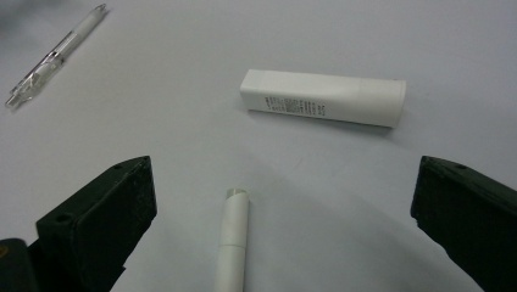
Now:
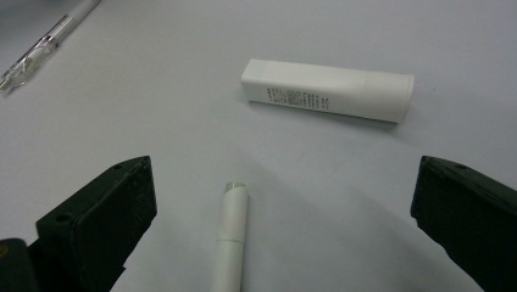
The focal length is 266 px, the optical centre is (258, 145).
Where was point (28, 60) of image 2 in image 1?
[35, 75]
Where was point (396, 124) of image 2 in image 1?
[392, 129]
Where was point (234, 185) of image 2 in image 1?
[235, 191]
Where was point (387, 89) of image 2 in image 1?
[380, 95]
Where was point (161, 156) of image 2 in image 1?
[163, 164]
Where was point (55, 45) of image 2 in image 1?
[61, 60]
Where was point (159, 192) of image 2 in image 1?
[162, 200]
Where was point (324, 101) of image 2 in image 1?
[321, 108]
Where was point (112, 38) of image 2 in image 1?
[116, 52]
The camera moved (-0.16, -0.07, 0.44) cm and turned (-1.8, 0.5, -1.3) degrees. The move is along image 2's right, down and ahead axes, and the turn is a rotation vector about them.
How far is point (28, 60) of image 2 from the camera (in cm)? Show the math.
Match in image 1: (35, 75)
Lens distortion: small
With the camera's turn undone = (35, 75) rotated by (1.8, -0.5, 1.3) degrees = (31, 60)
Parallax in x = 31 - 28 = 3 px, too small to triangulate
Estimated depth ~ 22.6 cm
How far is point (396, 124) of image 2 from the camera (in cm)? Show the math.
Match in image 1: (392, 129)
Lens distortion: small
With the camera's turn undone = (392, 129) rotated by (1.8, -0.5, 1.3) degrees = (390, 124)
Parallax in x = 390 - 396 = -6 px, too small to triangulate
Estimated depth ~ 14.0 cm
